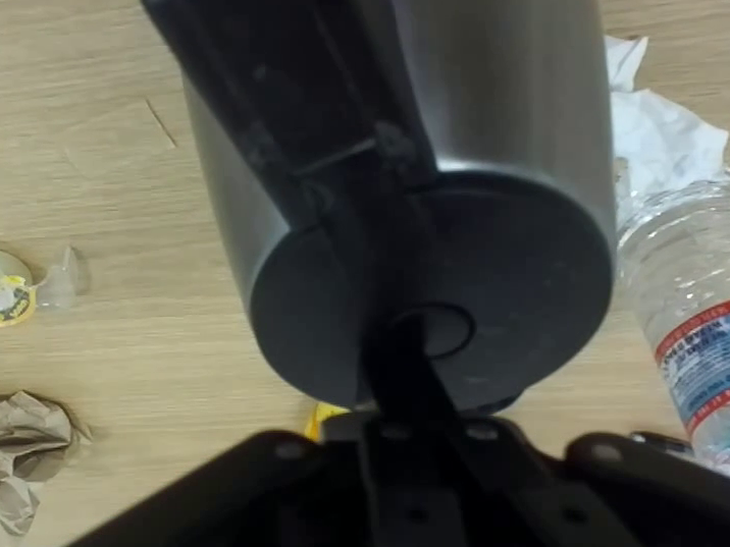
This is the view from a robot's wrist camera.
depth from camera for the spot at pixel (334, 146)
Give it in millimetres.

125

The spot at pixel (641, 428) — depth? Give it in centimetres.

57.1

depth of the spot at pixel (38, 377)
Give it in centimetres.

50.0

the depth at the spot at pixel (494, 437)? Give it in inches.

5.1

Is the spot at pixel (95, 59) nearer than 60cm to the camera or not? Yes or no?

yes

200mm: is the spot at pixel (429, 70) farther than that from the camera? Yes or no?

no

